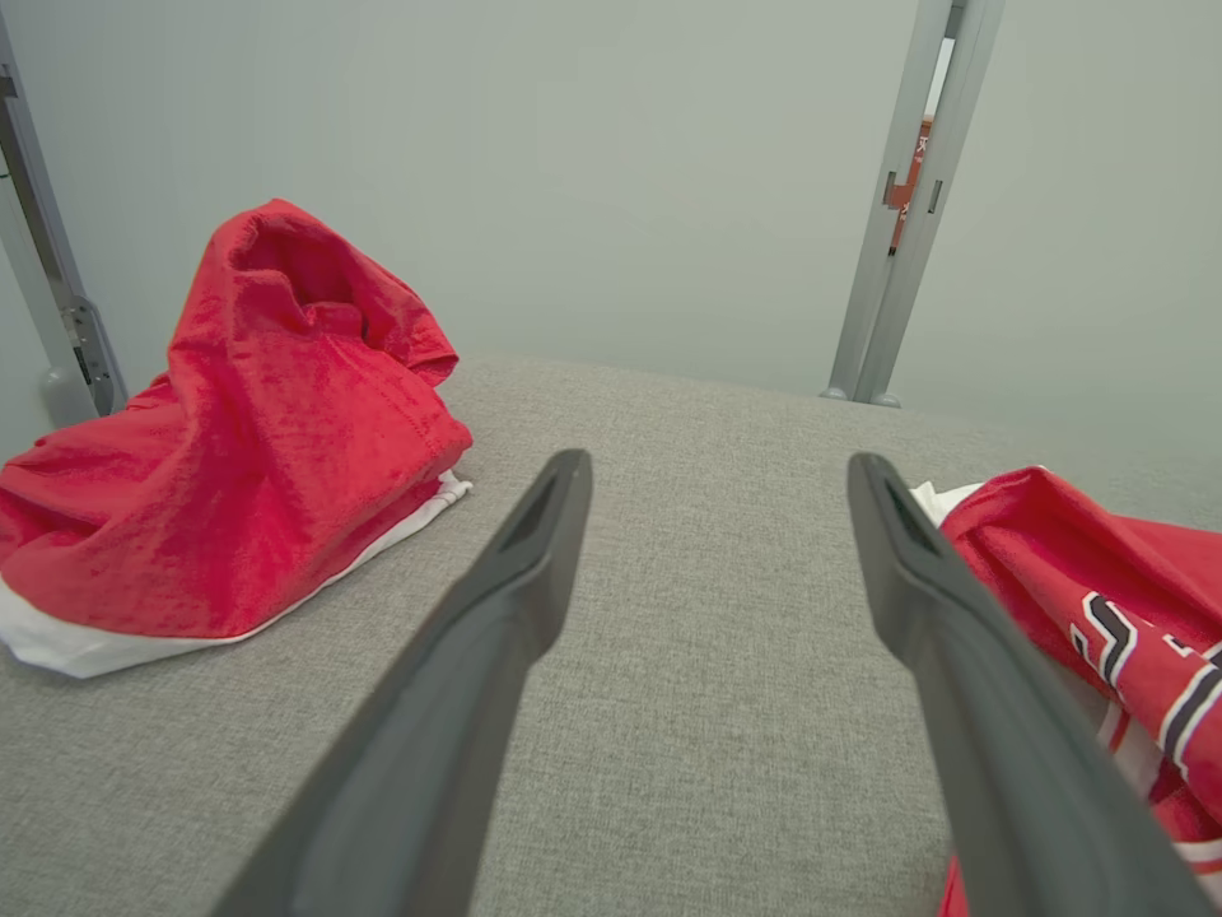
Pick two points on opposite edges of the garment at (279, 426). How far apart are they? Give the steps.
Real size ~ 19.8 cm
Edges: (55, 669), (407, 289)
Size in pixels = sqrt((407 - 55)**2 + (669 - 289)**2) = 518 px
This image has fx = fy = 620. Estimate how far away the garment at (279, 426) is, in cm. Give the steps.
Distance from the camera = focal length * real size / size in pixels = 620 * 19.8 / 518 = 23.7 cm
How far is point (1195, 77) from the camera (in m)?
0.594
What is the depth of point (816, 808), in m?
0.197
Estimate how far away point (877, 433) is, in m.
0.420
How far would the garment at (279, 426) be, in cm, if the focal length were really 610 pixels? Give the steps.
Distance from the camera = focal length * real size / size in pixels = 610 * 19.8 / 518 = 23.3 cm
